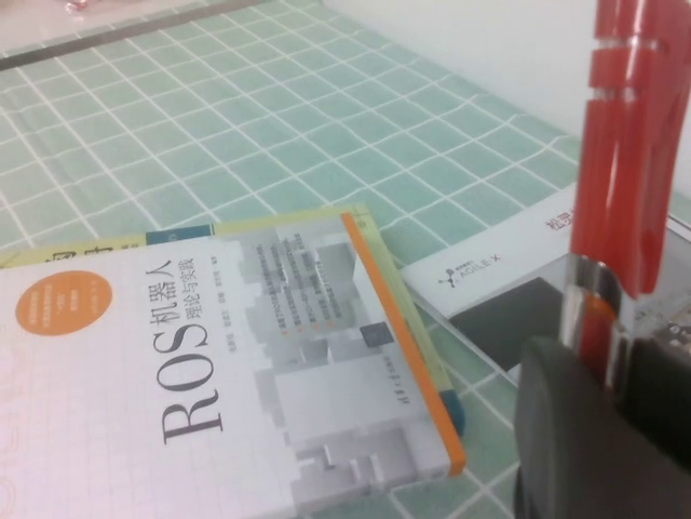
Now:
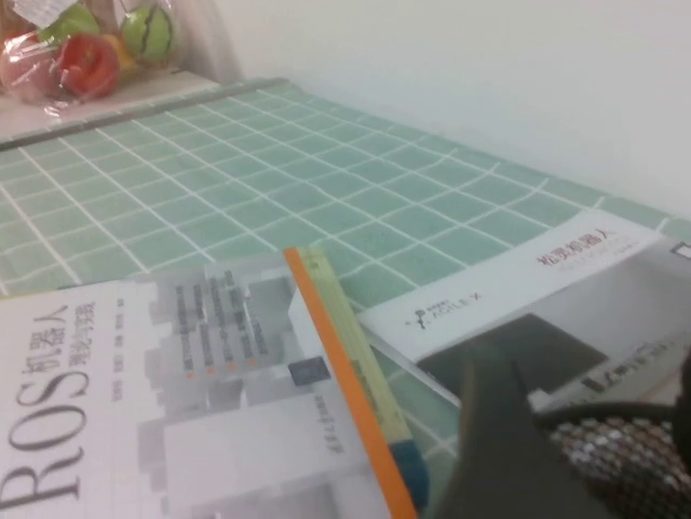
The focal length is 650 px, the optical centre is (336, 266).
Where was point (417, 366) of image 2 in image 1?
[449, 321]
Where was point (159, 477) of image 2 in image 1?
[278, 416]
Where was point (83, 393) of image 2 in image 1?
[205, 343]
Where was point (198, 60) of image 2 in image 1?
out of view
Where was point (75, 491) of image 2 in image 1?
[219, 424]
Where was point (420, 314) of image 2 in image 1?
[450, 273]
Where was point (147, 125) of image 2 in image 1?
[176, 39]
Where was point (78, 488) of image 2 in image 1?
[221, 422]
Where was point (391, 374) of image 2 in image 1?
[429, 326]
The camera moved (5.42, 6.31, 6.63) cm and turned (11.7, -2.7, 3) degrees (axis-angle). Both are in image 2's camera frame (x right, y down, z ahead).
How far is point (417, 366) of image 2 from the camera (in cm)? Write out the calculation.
Same point in image 1: (449, 321)
Lens distortion: small
Corrected for the turn = (449, 321) rotated by (-11.7, 2.7, -3) degrees = (492, 453)
Disparity in y = 453 - 366 = 87 px
Pixels from centre = 453 - 266 = 187 px
Depth = (focal length × move down - pixels from centre × move ahead) / disparity = (650 × 6.31 - 187 × 6.63) / 87 = (4101.5 - 1239.81) / 87 = 2861.69 / 87 = 32.9 cm
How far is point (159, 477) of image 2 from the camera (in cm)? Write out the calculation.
Same point in image 1: (278, 416)
Lens distortion: small
Corrected for the turn = (278, 416) rotated by (-11.7, 2.7, -3) degrees = (318, 566)
Disparity in x = 318 - 159 = 159 px
Pixels from centre = 318 - 336 = -18 px
Depth = (focal length × move right - pixels from centre × move ahead) / disparity = (650 × 5.42 - (-18) × 6.63) / 159 = (3523 - (-119.34)) / 159 = 3642.34 / 159 = 22.9 cm
